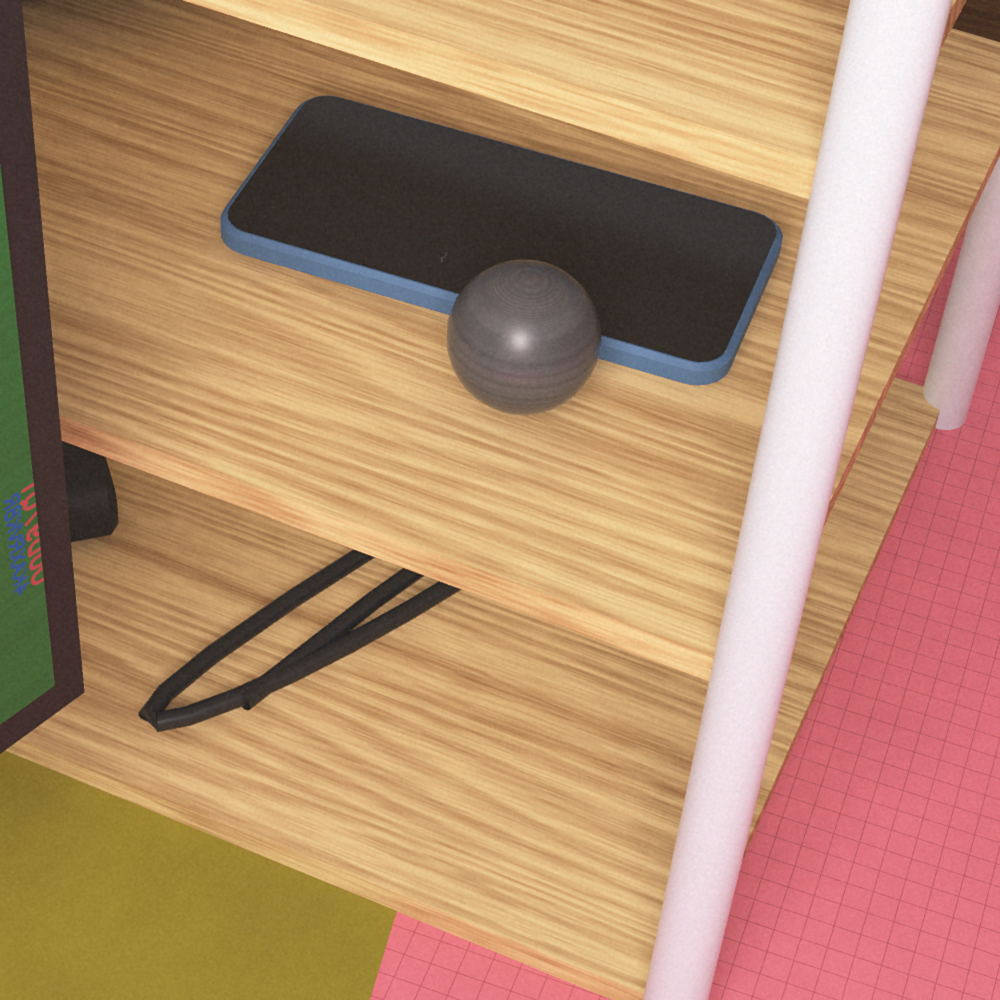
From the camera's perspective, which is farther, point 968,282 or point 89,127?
point 968,282

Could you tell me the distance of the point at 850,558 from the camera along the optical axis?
78.8 centimetres

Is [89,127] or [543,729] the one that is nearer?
[89,127]

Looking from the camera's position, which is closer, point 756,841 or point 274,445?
point 274,445

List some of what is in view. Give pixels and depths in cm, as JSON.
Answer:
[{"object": "ball", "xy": [523, 337], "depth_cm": 58.3}]

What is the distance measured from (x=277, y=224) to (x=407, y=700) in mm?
166

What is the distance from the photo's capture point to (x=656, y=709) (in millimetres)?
737

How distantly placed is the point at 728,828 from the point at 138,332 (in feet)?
0.662

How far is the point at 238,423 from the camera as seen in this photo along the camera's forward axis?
603mm

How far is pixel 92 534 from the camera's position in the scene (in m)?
0.763

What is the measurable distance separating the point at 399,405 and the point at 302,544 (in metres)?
0.173

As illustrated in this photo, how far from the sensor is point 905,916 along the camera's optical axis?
27.57 inches

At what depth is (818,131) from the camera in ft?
1.510

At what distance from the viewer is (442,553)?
57.6 centimetres

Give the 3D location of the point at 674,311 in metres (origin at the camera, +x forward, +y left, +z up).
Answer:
(0.632, -0.047, 0.051)

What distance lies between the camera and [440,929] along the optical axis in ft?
2.250

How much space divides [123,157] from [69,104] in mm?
30

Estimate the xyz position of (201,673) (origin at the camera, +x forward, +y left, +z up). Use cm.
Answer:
(73.0, 9.3, -5.4)
